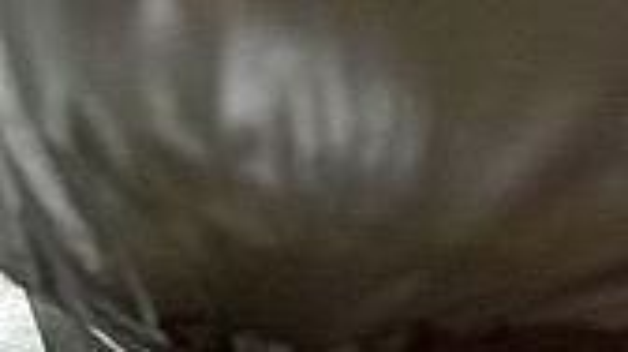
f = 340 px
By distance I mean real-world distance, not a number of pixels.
est. distance point (555, 222) to point (435, 102): 4 centimetres.
point (607, 76) to point (513, 144) straight line: 2 centimetres.
depth at point (502, 88): 6 centimetres.
depth to point (555, 222): 7 centimetres.
point (513, 144) camera distance: 7 centimetres.
